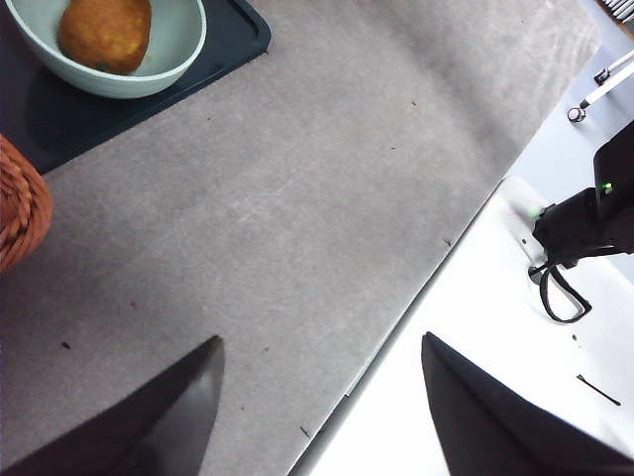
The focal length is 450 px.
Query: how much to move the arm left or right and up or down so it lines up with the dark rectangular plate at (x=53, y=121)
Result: left: 186 millimetres, then up: 38 millimetres
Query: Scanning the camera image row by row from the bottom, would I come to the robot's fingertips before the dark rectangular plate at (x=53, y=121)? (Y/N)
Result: Y
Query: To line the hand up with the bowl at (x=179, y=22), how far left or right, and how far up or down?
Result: left: 111 millimetres, then up: 105 millimetres
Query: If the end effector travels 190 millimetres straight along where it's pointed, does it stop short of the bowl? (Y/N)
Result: Y
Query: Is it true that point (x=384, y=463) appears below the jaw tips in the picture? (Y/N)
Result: Y
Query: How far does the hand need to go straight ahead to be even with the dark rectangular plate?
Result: approximately 213 millimetres
